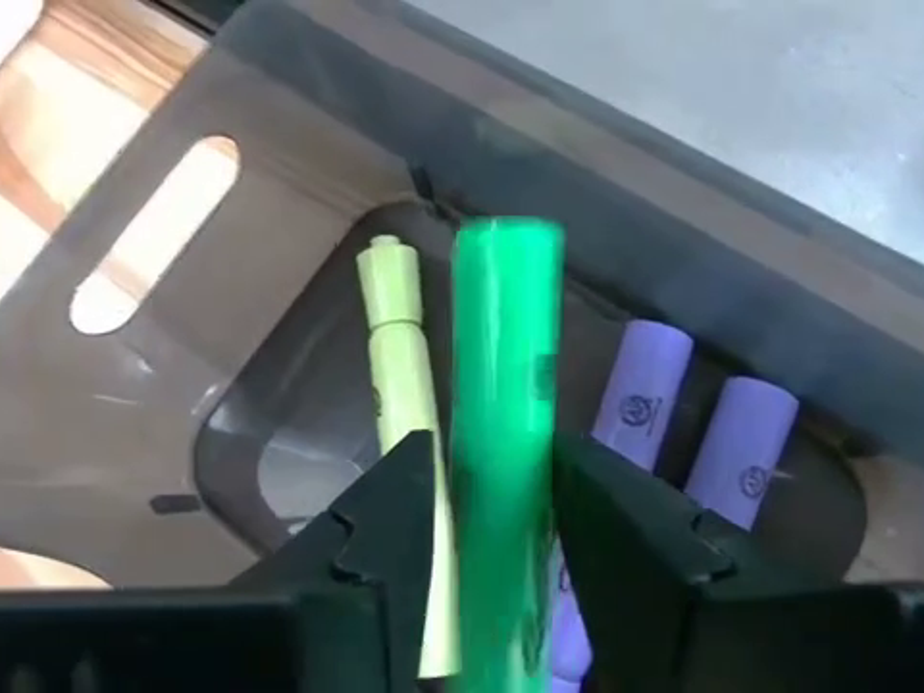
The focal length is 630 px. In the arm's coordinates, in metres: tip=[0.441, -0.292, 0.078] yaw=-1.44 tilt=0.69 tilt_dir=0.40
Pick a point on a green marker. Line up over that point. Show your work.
Green marker: pixel (501, 462)
Where the gripper would land: (501, 453)
Offset right in the picture ≈ 0.002 m
Offset up in the picture ≈ -0.003 m
Picture right, in the arm's axes = (cos(yaw), sin(yaw)) = (cos(-1.44), sin(-1.44)) = (0.130, -0.991)
Picture up, in the arm's axes = (-sin(yaw), cos(yaw)) = (0.991, 0.130)
Move = offset right × picture right + offset up × picture up = 0.002 × (0.130, -0.991) + (-0.003) × (0.991, 0.130) = (-0.003, -0.002) m
Target = tip + move = (0.441, -0.292) + (-0.003, -0.002) = (0.438, -0.294) m
Distance to move = √((-0.003)² + (-0.002)²) = 0.004 m
Lined up already (within 0.02 m)? 0.004 < 0.02, so yes
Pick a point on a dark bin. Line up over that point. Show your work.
Dark bin: pixel (102, 416)
Where the gripper would land: (501, 453)
Offset right in the picture ≈ -0.143 m
Offset up in the picture ≈ 0.025 m
Picture right, in the arm's axes = (cos(yaw), sin(yaw)) = (cos(-1.44), sin(-1.44)) = (0.130, -0.991)
Picture up, in the arm's axes = (-sin(yaw), cos(yaw)) = (0.991, 0.130)
Move = offset right × picture right + offset up × picture up = -0.143 × (0.130, -0.991) + 0.025 × (0.991, 0.130) = (0.006, 0.145) m
Target = tip + move = (0.441, -0.292) + (0.006, 0.145) = (0.447, -0.147) m
Distance to move = √(0.006² + 0.145²) = 0.145 m
Lined up already (within 0.02 m)? 0.145 ≥ 0.02, so no
